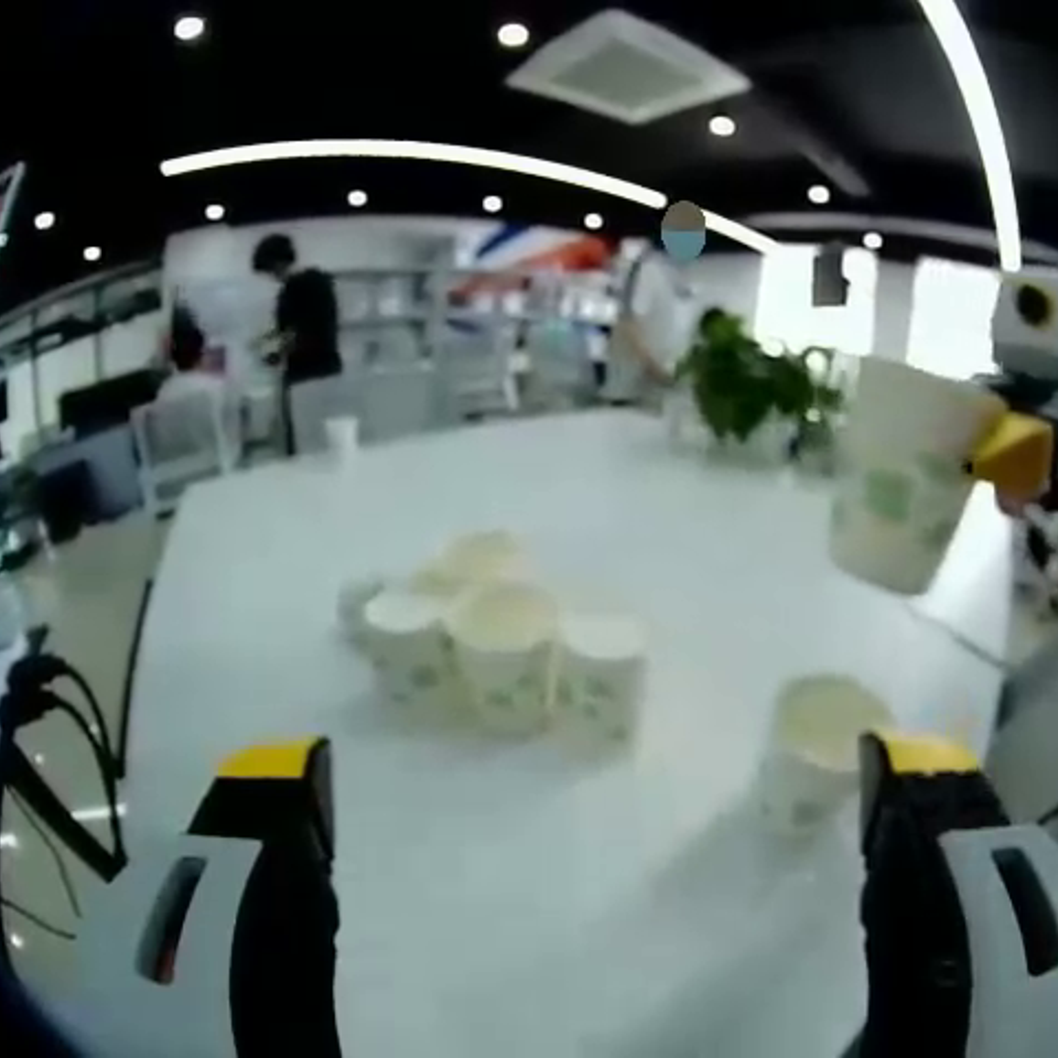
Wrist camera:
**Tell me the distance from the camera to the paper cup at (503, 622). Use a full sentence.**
The paper cup at (503, 622) appears at a camera distance of 278 mm.

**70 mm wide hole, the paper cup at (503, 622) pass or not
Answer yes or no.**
Yes

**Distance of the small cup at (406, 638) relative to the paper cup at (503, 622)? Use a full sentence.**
distance from the paper cup at (503, 622) to the small cup at (406, 638) is roughly 60 mm

